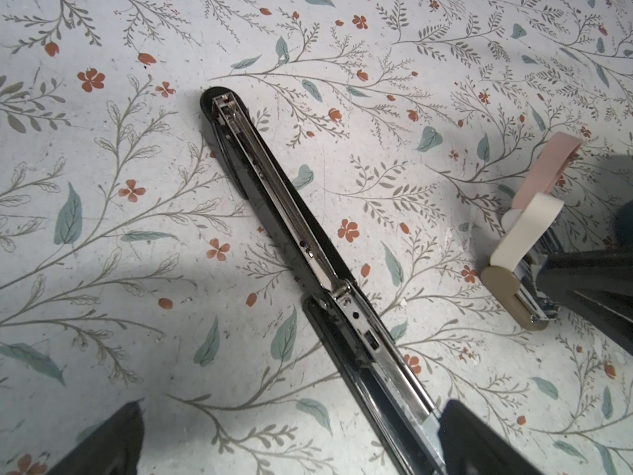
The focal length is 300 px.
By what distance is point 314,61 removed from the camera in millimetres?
261

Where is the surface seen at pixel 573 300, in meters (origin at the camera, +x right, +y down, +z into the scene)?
(0.168, 0.039, 0.213)

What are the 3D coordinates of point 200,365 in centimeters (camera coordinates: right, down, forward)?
(-6.6, 6.7, 16.3)

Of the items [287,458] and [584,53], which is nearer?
[287,458]

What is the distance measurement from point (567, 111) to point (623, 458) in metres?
0.316

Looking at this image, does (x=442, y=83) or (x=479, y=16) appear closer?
(x=442, y=83)

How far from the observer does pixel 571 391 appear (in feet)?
0.813

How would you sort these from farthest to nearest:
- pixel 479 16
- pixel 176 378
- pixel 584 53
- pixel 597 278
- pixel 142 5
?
1. pixel 584 53
2. pixel 479 16
3. pixel 142 5
4. pixel 597 278
5. pixel 176 378

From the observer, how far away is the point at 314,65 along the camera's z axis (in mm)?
260

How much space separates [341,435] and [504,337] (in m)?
0.147

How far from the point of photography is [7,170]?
157mm

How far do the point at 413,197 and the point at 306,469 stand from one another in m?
0.194

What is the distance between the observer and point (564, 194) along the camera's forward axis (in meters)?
0.319

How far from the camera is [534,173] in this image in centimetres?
24.1

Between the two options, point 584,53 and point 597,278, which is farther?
point 584,53

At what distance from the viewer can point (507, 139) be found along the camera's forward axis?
0.315 metres

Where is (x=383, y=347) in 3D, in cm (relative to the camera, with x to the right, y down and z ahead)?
(3.7, 5.9, 17.3)

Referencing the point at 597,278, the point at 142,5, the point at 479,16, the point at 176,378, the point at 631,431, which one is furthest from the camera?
the point at 479,16

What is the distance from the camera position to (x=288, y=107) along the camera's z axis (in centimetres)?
23.8

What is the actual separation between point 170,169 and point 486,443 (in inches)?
7.84

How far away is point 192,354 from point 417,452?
14.6cm

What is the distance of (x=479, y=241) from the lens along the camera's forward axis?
0.861ft

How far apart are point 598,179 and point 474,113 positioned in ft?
0.515
